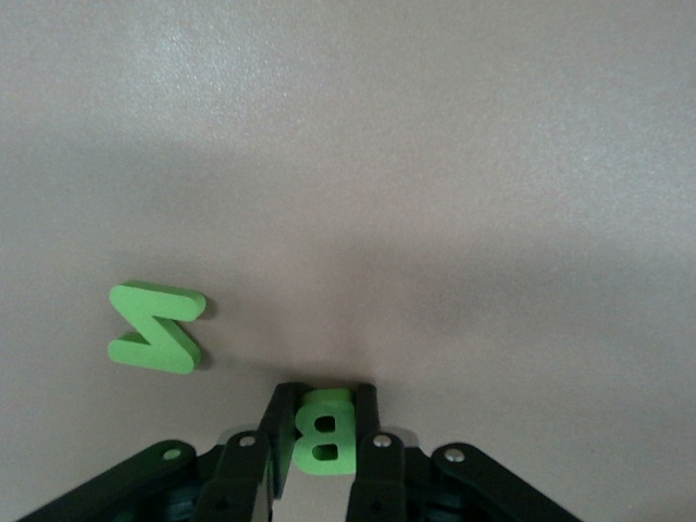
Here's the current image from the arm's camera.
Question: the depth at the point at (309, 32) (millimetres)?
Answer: 132

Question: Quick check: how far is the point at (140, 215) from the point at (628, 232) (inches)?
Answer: 6.6

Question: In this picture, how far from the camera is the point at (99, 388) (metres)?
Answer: 0.163

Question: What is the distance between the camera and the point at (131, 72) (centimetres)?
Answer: 13.7

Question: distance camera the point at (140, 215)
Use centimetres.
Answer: 14.7

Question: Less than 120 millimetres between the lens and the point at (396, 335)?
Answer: no

